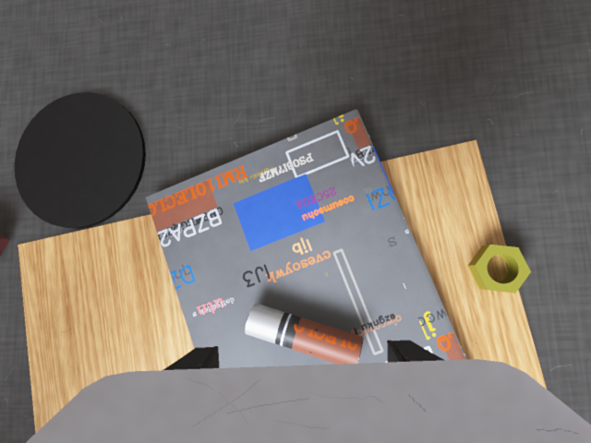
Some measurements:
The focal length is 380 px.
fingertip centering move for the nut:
right 12.1 cm, up 1.9 cm
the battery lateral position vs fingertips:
right 0.2 cm
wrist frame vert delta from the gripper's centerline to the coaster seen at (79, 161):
up 8.0 cm
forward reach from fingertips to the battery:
6.8 cm
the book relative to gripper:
left 0.0 cm, up 2.3 cm, forward 9.6 cm
